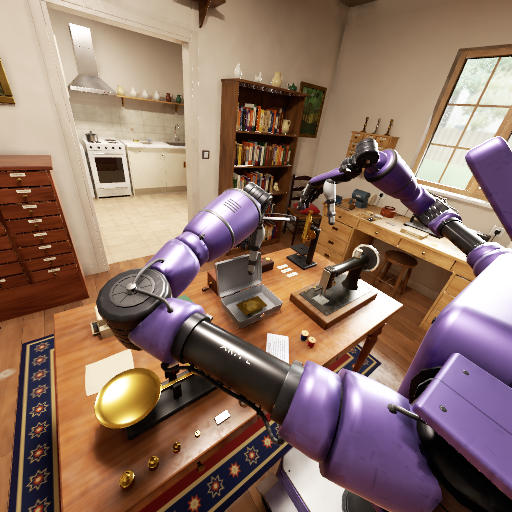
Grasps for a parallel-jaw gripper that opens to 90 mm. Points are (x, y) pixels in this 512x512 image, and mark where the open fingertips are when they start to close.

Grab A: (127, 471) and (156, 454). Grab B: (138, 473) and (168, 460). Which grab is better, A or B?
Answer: B

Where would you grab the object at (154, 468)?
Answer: [[152, 454], [155, 476]]

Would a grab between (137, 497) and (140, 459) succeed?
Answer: No

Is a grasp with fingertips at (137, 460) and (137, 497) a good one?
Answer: No

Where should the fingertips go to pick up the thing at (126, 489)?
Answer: [[115, 491], [138, 471]]

